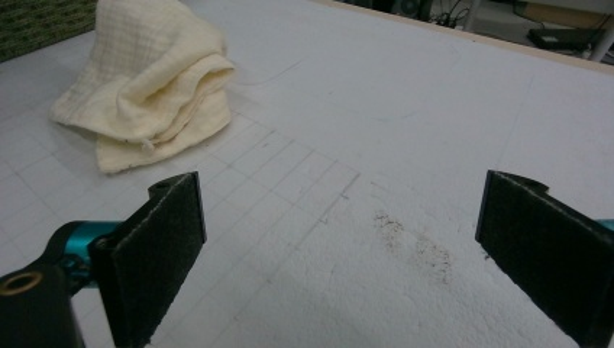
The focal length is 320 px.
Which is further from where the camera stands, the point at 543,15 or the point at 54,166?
the point at 543,15

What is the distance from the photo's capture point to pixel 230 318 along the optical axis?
0.497ft

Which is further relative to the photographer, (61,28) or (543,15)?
(543,15)

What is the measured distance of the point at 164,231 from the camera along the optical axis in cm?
7.5

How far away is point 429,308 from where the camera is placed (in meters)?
0.15

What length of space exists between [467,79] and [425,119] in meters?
0.09

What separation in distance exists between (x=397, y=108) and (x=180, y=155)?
18.0cm

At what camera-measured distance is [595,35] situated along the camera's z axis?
67.97 inches

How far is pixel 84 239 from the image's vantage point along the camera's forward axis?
0.232 feet

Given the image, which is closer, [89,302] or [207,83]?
[89,302]

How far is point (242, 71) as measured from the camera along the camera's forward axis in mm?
316

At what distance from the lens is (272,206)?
198 mm

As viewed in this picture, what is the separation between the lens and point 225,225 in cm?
18.8

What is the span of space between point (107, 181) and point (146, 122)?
4.8 cm

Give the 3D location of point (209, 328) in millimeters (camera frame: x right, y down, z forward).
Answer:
(-46, 73, 148)

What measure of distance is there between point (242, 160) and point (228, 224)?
0.06 meters

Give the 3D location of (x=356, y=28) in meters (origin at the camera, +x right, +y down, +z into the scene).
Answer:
(0.062, -0.180, 0.389)

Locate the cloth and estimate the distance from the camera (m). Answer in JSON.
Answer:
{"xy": [146, 87], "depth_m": 0.222}
